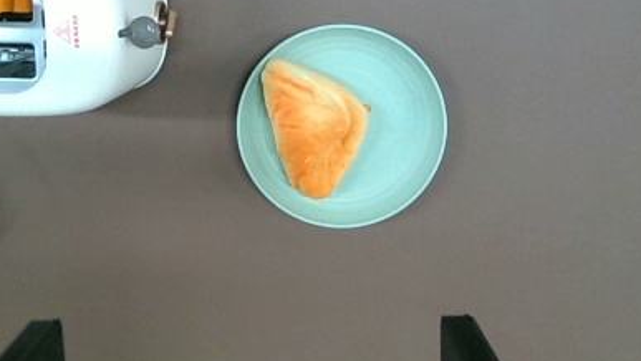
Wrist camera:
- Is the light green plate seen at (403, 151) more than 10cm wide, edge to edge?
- Yes
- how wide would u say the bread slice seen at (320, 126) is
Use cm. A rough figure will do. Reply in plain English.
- I'd put it at 9cm.
